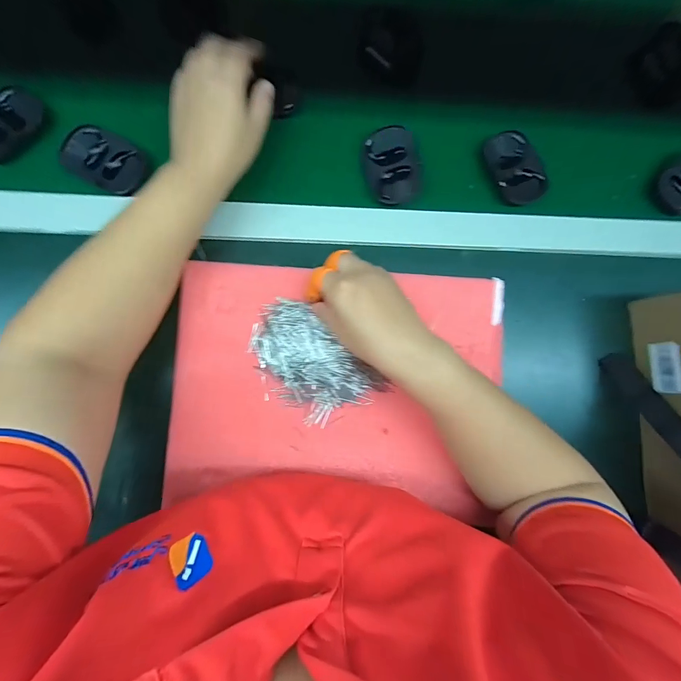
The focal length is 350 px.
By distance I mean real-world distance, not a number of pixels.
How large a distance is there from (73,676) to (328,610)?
122 mm

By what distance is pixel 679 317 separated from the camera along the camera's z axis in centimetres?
35.5

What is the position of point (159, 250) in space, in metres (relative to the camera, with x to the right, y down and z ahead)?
(-0.156, -0.077, 0.305)

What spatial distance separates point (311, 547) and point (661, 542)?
0.362 meters

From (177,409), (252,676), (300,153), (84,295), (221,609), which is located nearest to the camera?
(252,676)

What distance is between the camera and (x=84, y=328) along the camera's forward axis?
26.5cm

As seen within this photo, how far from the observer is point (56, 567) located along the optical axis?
0.607 ft

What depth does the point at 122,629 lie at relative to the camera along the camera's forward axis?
0.162 meters

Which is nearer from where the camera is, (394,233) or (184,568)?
(184,568)

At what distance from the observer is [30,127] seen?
14.74 inches

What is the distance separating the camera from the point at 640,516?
369 mm

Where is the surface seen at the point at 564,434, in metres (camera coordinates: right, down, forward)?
(0.259, 0.109, 0.411)

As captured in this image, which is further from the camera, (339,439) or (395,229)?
(395,229)

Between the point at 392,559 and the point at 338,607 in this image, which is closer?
the point at 338,607

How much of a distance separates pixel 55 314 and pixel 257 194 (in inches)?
8.92

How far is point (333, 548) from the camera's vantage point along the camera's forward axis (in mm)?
244

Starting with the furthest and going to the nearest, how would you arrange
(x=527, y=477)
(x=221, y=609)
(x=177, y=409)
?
(x=177, y=409) > (x=527, y=477) > (x=221, y=609)

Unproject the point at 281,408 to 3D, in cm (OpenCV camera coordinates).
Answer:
(-6.1, 7.0, 36.6)

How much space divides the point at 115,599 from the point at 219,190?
0.316 meters

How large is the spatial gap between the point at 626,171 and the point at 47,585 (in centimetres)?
63.7

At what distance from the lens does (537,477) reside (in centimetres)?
30.8

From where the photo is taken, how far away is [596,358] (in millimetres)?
406

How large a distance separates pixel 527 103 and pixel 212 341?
1.805 ft
